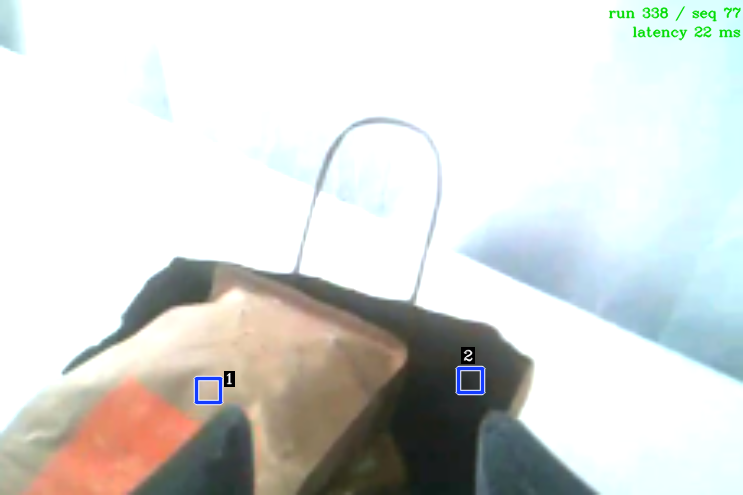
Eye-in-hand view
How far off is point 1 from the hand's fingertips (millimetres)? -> 182 mm.
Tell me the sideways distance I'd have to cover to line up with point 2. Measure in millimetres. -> Right by 61 mm.
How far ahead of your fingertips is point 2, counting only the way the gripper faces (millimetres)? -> 211 mm.
